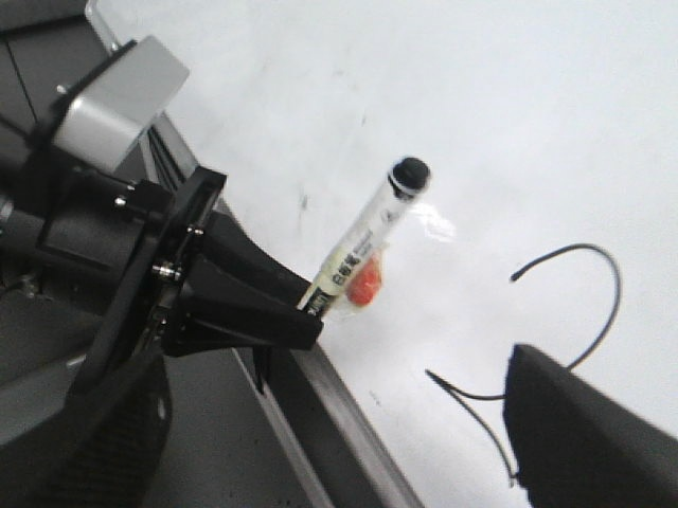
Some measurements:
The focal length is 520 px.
I'd like the distance from the camera to the spot at pixel (x=360, y=289).
Maybe 242mm.
Determine whether the spot at pixel (x=631, y=282) is positioned at a distance of less than 600mm from the camera. (yes/no)
Yes.
Quick sanity check: the spot at pixel (x=325, y=410) more than 700mm out from the camera? (yes/no)
No.
the spot at pixel (x=464, y=148) vs the spot at pixel (x=230, y=391), which is further away
The spot at pixel (x=230, y=391) is further away.
